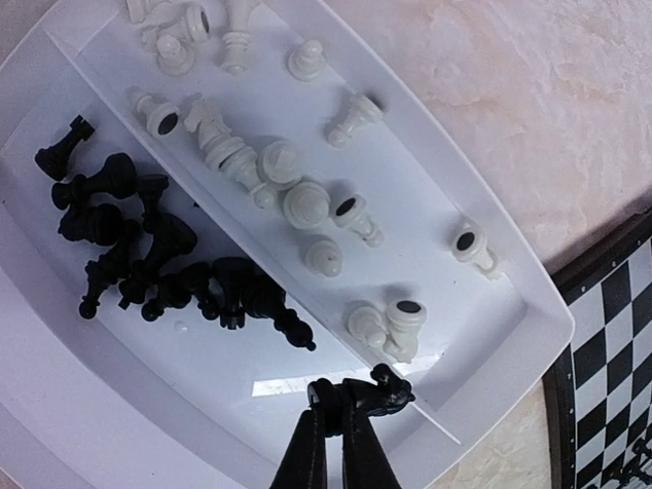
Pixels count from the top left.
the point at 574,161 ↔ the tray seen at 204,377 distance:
23.2 centimetres.
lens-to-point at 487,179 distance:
16.7 centimetres.
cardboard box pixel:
No cardboard box in view.
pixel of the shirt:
Not in frame.
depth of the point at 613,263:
17.1 centimetres.
